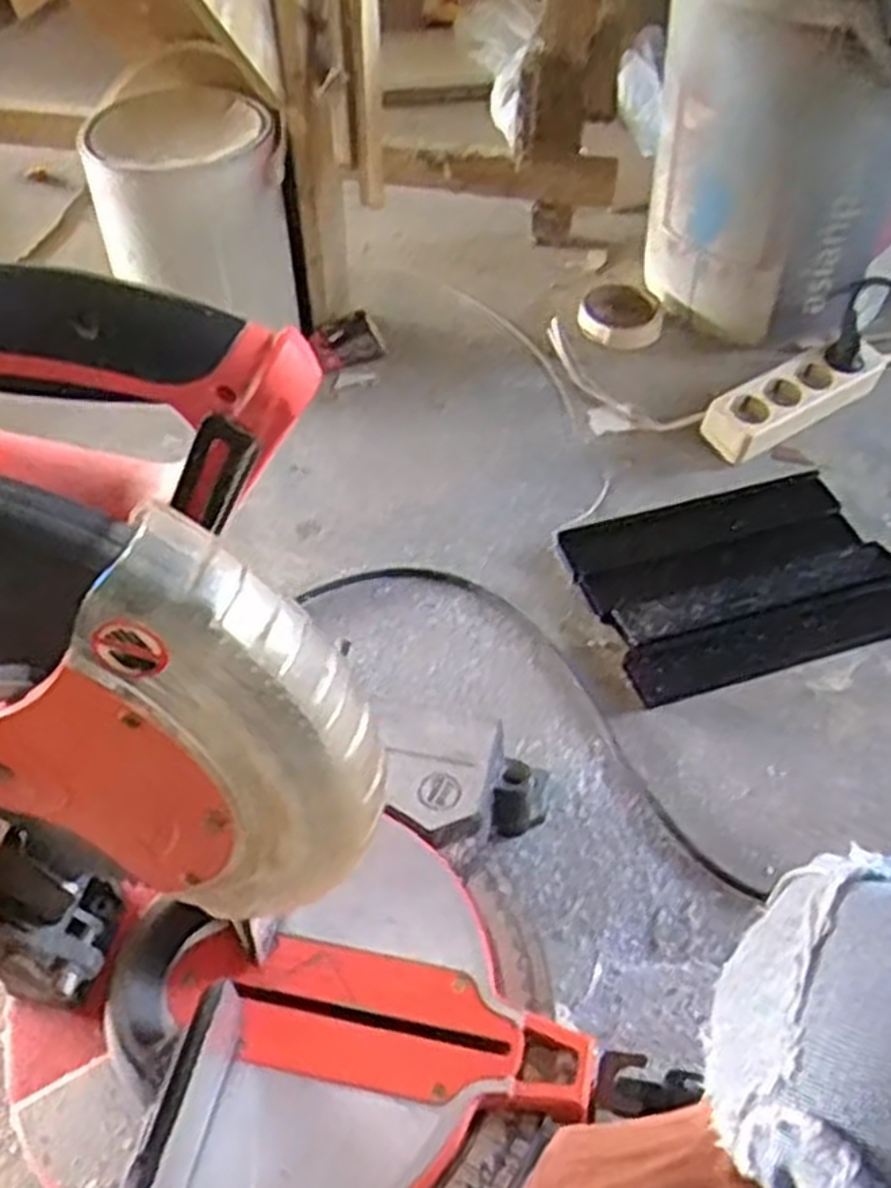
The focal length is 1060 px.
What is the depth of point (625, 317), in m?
1.13
